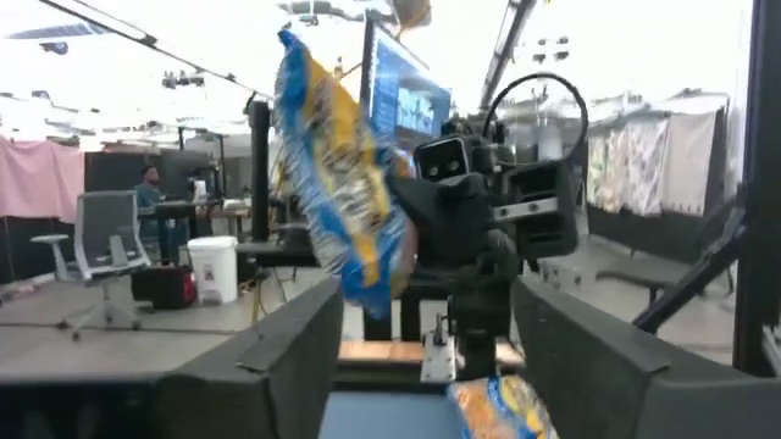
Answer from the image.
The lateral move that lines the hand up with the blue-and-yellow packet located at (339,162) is 39 mm to the left.
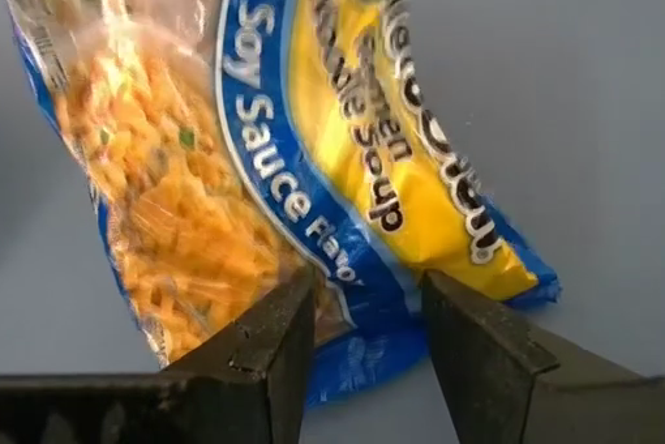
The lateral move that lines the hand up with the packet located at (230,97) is 34 mm to the left.
